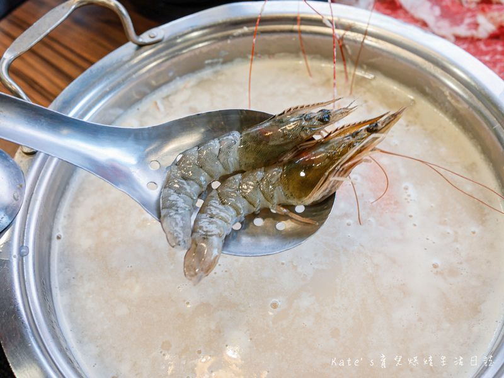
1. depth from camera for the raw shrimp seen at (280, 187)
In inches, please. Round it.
10 inches.
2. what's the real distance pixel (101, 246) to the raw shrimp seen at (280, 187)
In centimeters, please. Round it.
10 centimeters.
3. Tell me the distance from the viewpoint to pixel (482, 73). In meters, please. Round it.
0.29 meters.
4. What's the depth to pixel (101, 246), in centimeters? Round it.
28 centimeters.
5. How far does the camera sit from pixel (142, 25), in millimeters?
361 millimeters.
